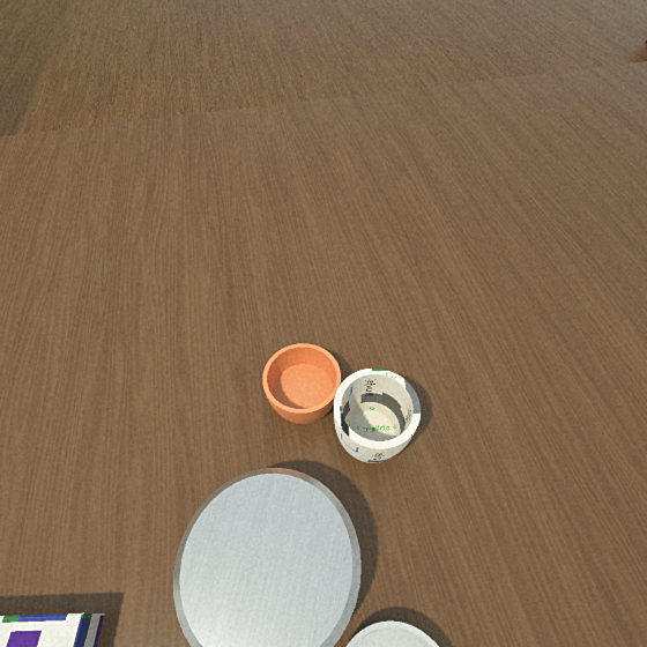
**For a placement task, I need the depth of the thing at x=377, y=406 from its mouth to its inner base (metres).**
0.038

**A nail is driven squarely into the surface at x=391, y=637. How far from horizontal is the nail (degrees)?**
89

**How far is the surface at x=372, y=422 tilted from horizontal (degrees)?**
0

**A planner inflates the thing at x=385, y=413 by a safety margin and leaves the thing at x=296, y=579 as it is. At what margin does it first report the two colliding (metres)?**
0.023

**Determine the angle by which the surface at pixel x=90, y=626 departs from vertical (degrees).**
0

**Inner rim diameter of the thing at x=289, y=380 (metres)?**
0.042

